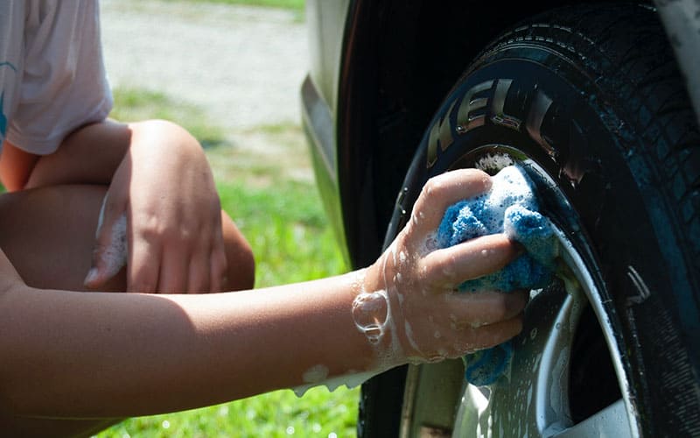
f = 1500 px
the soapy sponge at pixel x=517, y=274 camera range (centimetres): 109.9
